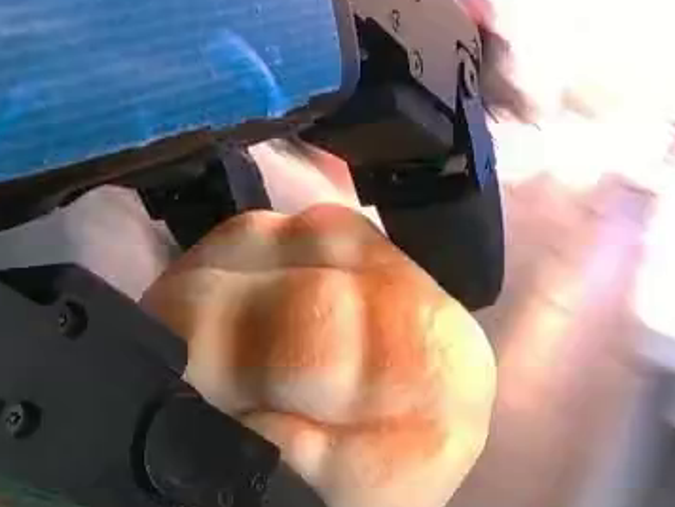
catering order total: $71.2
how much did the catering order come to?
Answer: $71.2
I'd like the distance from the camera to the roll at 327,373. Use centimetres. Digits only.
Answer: 12.4
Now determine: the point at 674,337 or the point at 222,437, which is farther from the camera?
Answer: point at 674,337
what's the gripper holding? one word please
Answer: bread
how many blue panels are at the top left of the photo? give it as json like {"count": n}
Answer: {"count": 1}
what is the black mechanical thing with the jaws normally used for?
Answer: it's used for grabbing and holding objects.
